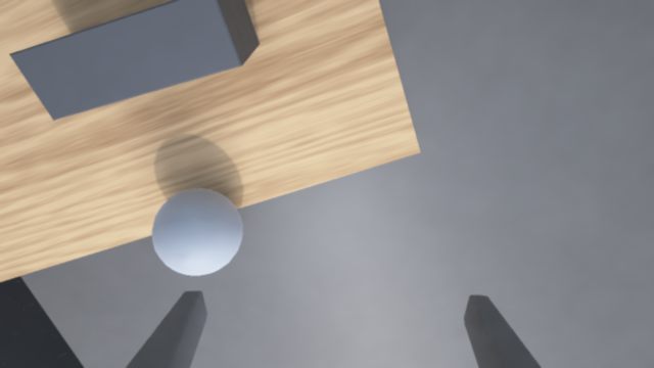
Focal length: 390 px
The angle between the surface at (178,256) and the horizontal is 9°.
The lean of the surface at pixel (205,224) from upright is 37°.
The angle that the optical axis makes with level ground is 59°.
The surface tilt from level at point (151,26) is 0°.
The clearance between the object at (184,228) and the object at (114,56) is 7 centimetres.
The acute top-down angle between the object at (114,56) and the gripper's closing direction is 16°.
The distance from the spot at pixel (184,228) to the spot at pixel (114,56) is 10 centimetres.
